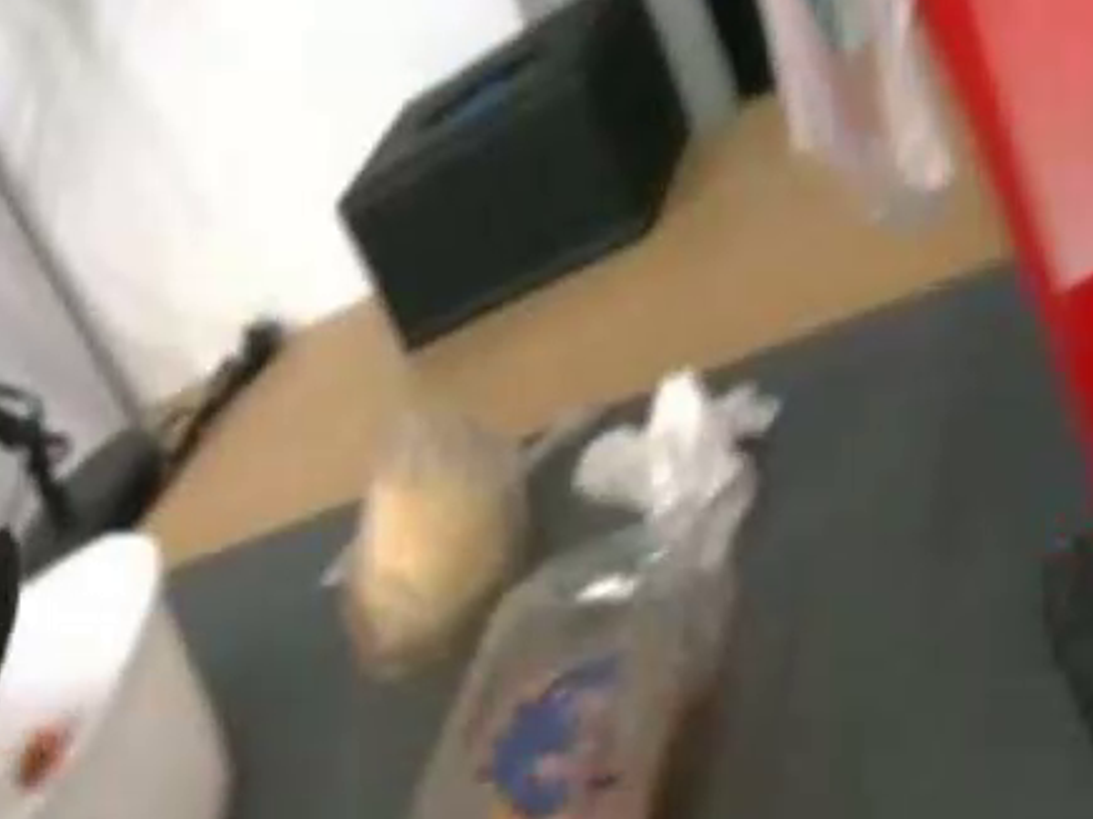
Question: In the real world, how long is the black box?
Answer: 227 mm

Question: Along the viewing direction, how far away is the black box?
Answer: 764 mm

